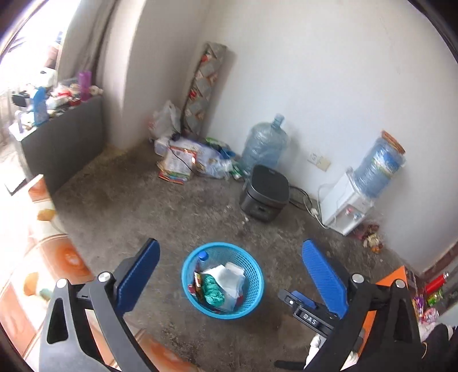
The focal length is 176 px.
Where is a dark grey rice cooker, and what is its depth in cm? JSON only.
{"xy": [265, 193], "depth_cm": 85.7}
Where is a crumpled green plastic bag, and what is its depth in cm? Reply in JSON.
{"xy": [212, 292], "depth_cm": 45.8}
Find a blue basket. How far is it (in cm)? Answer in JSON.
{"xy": [249, 307], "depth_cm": 42.9}
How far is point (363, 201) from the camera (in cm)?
91.1
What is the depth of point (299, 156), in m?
1.208
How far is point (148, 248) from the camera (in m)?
0.093
